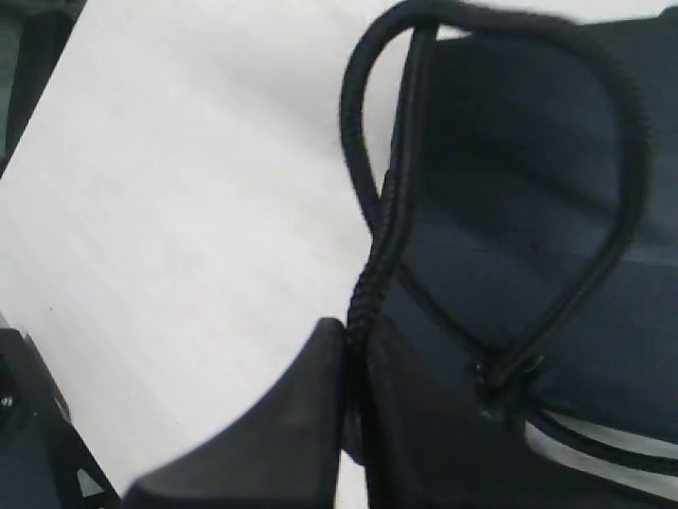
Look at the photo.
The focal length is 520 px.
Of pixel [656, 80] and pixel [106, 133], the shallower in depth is pixel [656, 80].
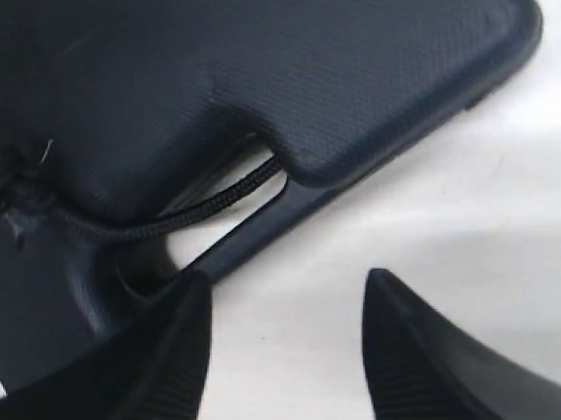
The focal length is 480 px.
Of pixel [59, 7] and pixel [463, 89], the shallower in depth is pixel [463, 89].
